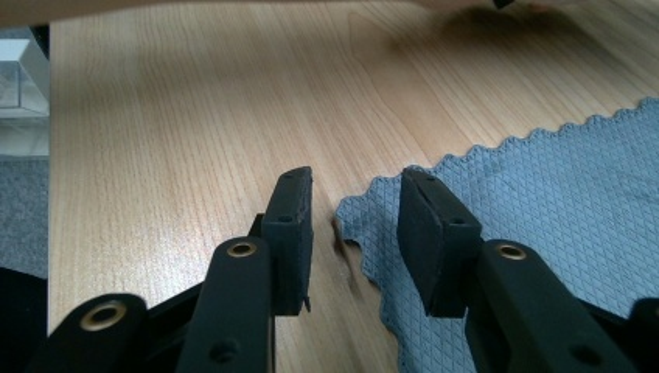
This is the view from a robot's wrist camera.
Point (81, 44) sits deeper in the scene than point (184, 224), by 4.2 cm.
Depth-wise, of point (482, 39) and point (507, 188), the nearer is point (507, 188).
Between point (386, 41) and point (617, 233), the greater distance from the camera belongs to point (386, 41).
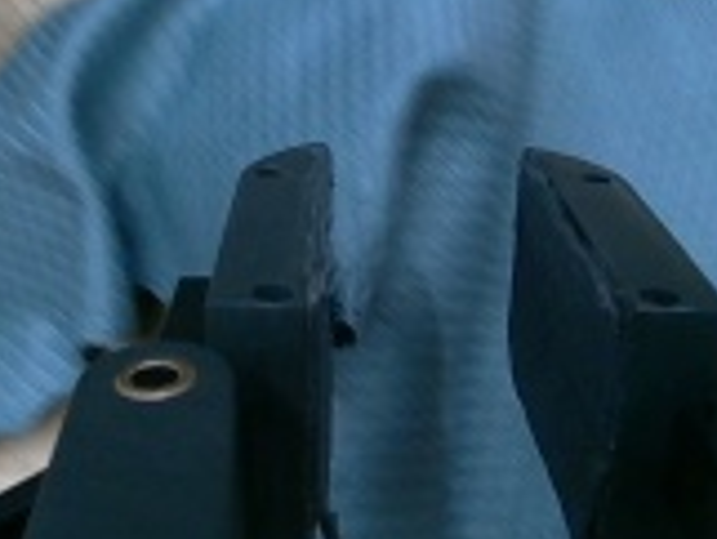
Point (692, 20) sits deeper in the scene than point (688, 367), by 11.3 cm.
Depth-wise, of point (193, 434) and point (77, 358), the nearer is point (193, 434).
Between point (501, 465) and point (309, 233), the greater distance from the camera belongs to point (501, 465).
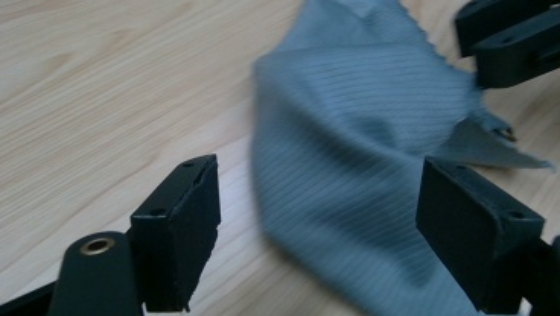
Depth-wise, of point (125, 164) and point (537, 31), the nearer is point (537, 31).
Between point (194, 309) and point (8, 137), the greater distance from the camera belongs to point (8, 137).
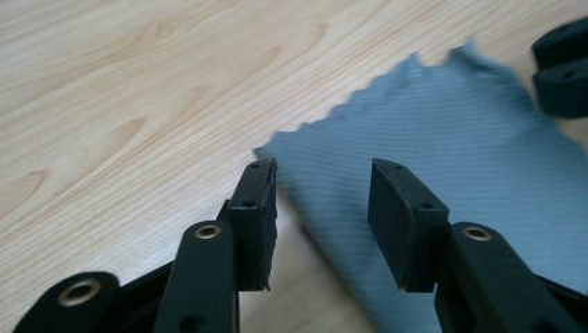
Depth-wise, of point (494, 122) and point (494, 206), the nearer is point (494, 206).
